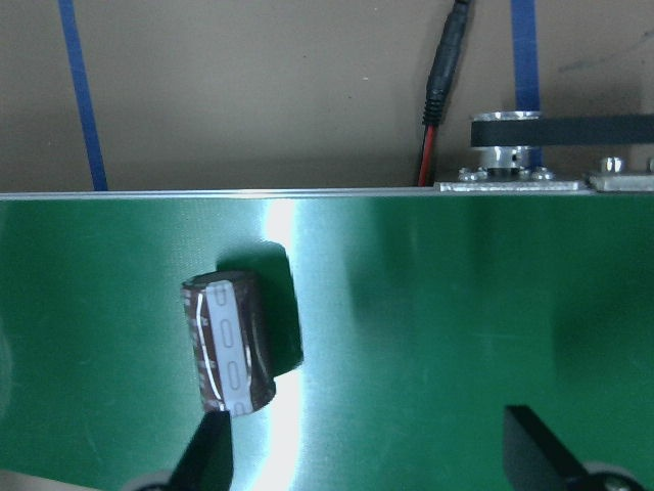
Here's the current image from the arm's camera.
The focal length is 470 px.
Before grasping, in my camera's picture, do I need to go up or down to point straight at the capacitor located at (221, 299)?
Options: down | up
up
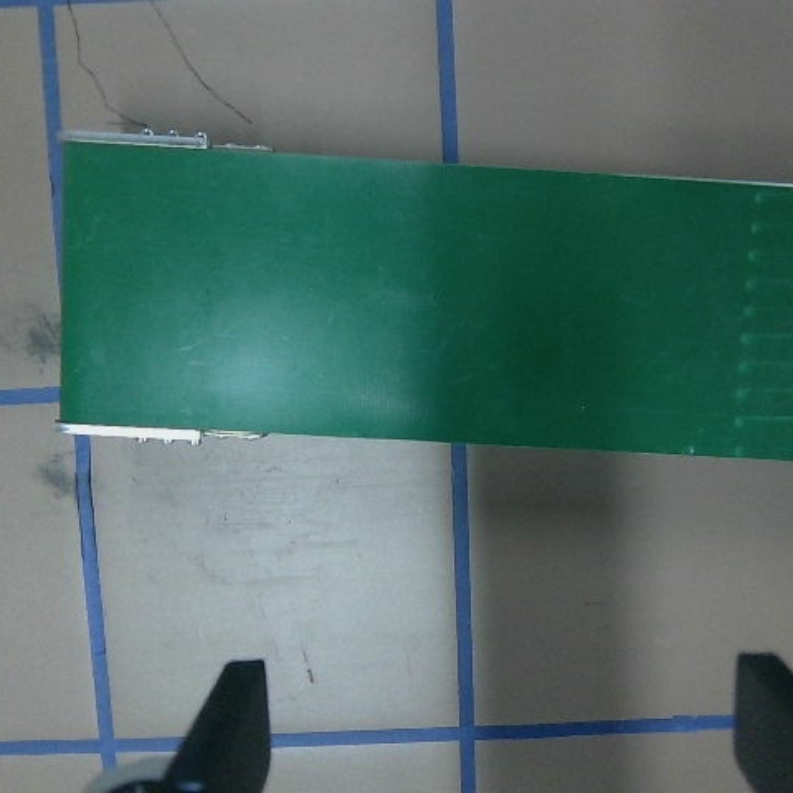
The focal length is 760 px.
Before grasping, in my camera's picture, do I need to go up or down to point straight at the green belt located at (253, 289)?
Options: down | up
up
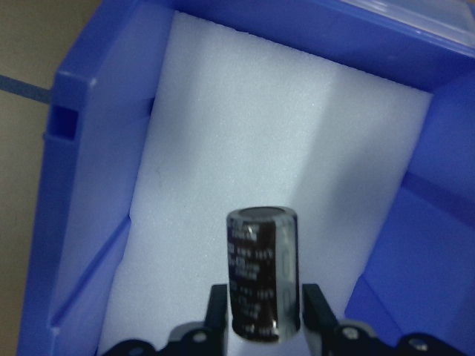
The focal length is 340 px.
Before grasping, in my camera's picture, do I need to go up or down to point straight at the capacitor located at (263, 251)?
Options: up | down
up
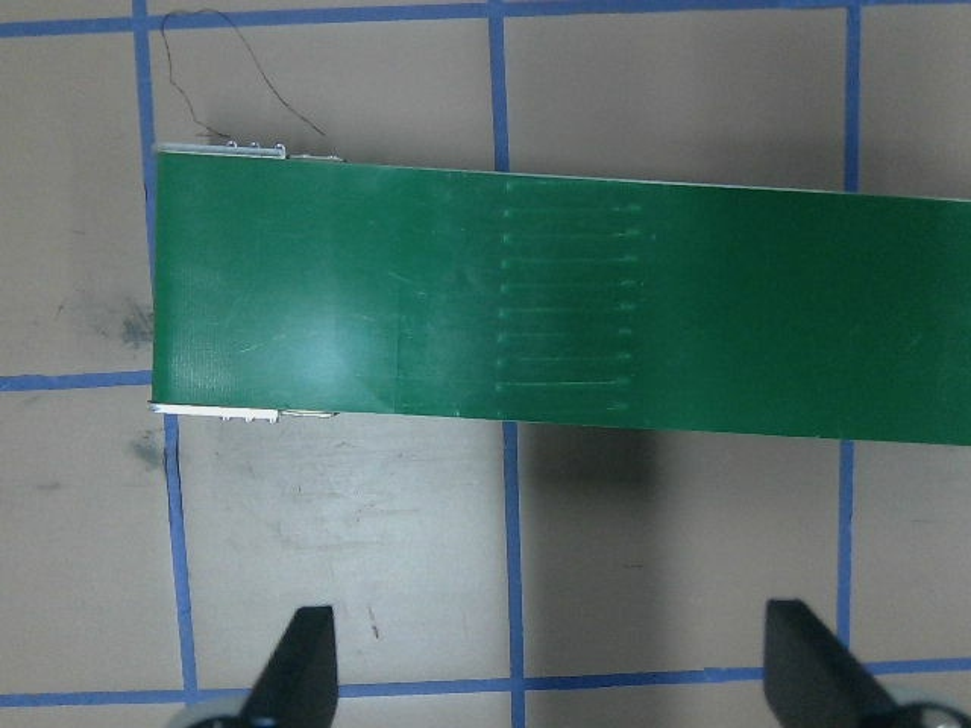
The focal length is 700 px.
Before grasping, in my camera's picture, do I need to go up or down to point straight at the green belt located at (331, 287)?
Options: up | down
up
